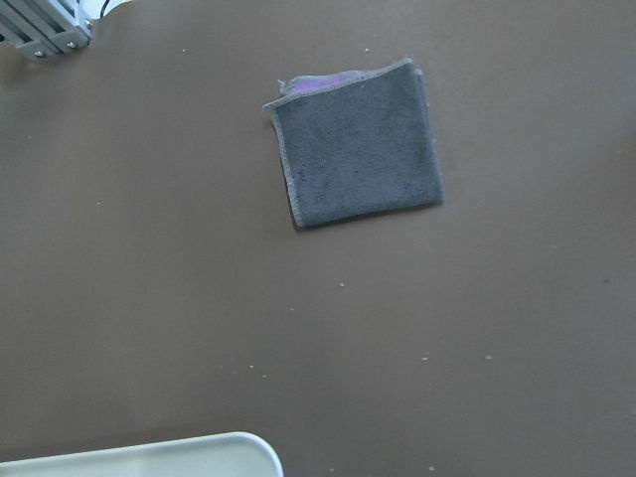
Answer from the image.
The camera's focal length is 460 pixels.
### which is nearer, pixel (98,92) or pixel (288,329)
Measured from the camera, the closer of pixel (98,92) and pixel (288,329) is pixel (288,329).

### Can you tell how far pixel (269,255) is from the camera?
Relative to the camera, pixel (269,255) sits at a depth of 38 cm.

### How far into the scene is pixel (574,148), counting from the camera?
Seen from the camera, pixel (574,148) lies at a depth of 36 cm.

